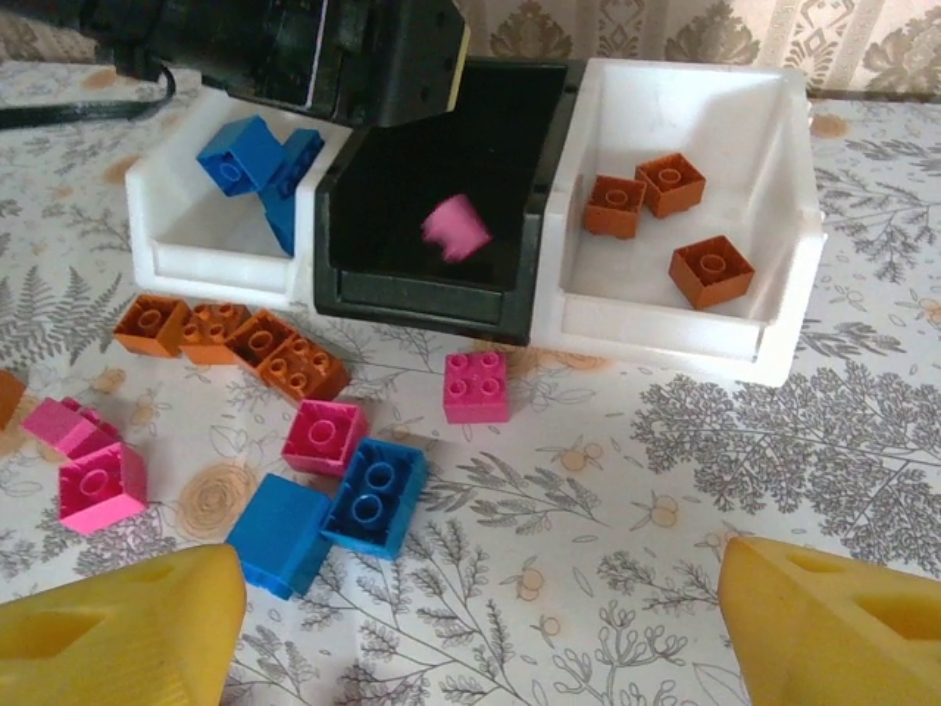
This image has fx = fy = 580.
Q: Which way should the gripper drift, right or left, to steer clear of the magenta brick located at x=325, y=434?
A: Right
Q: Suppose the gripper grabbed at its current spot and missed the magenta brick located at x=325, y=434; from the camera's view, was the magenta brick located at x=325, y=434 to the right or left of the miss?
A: Left
